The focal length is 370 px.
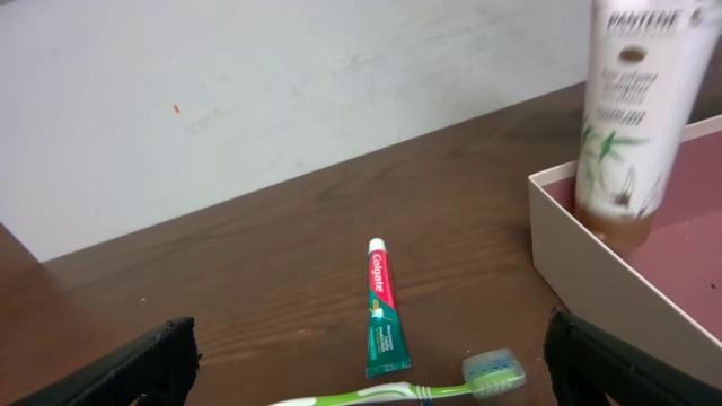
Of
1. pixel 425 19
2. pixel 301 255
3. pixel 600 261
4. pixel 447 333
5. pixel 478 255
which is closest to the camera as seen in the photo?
pixel 600 261

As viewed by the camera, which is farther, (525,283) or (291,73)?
(291,73)

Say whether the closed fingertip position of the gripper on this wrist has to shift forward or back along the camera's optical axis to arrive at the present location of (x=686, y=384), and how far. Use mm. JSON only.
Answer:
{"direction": "back", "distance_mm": 36}

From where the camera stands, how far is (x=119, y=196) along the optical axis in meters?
0.607

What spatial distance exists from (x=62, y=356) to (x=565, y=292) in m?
0.512

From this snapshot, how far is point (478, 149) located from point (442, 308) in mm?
287

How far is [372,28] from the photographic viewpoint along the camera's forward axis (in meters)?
0.530

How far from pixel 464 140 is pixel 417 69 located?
0.431ft

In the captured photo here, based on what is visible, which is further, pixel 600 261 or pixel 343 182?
pixel 343 182

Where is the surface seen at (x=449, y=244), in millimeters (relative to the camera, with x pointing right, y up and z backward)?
(87, -41, -375)

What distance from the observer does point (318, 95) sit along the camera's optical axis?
1.858 ft

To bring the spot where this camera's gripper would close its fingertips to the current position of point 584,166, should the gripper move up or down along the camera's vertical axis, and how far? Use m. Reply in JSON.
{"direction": "up", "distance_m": 0.058}

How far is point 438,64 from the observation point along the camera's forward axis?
567 millimetres

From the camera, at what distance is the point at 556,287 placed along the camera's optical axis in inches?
11.28

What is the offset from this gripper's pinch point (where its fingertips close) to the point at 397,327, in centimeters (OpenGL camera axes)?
(2.8, -6.5, -19.6)

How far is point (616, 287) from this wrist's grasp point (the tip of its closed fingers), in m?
0.184

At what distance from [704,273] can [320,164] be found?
49.6 cm

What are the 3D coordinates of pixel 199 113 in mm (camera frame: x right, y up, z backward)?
(-252, 139, -558)

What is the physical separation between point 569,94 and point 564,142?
16.6 cm

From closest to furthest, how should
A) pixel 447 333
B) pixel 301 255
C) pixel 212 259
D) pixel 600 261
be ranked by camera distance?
pixel 600 261 → pixel 447 333 → pixel 301 255 → pixel 212 259

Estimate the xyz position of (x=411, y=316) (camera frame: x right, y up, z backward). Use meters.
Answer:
(0.040, -0.096, -0.312)

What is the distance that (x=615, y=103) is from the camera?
20.3 cm

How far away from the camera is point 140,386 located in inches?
2.87

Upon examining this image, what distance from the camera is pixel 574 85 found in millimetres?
609

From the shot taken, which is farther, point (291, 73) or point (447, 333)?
point (291, 73)

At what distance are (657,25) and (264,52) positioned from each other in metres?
0.472

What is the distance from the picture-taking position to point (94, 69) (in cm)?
51.2
